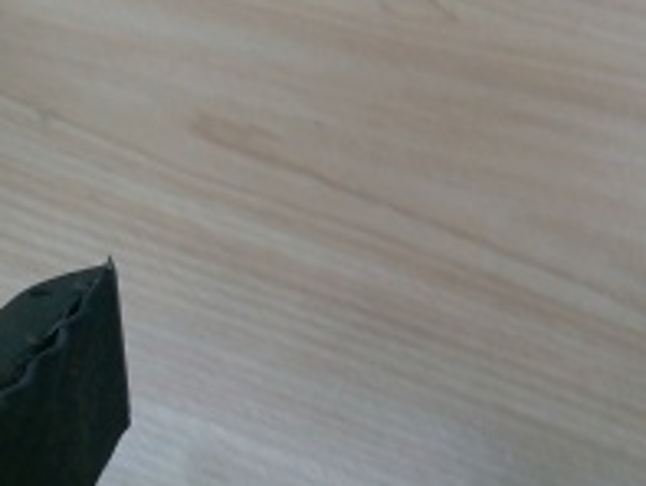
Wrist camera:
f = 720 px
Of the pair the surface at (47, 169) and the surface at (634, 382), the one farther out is the surface at (47, 169).
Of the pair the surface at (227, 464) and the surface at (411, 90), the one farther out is the surface at (411, 90).
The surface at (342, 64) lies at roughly 183 millimetres from the camera.
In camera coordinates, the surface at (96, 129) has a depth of 172 millimetres.
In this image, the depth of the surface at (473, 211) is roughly 161 millimetres.
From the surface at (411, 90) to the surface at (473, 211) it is 38 millimetres.
